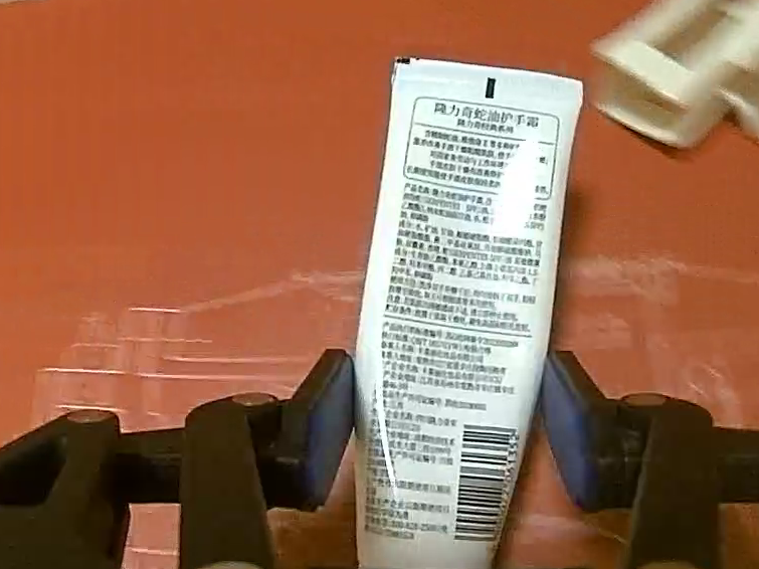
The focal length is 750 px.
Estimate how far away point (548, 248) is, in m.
0.165
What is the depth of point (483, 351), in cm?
15.7
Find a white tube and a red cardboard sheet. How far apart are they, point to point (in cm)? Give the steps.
White tube: pixel (460, 274), depth ≈ 16.2 cm
Red cardboard sheet: pixel (115, 197), depth ≈ 22.9 cm
Offset in the image plane ≈ 11.4 cm
Depth offset = 22.9 - 16.2 = 6.7 cm
Distance = √(offset in the image plane² + depth offset²) = √(11.4² + 6.7²) = 13.2 cm
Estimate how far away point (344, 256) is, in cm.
21.8
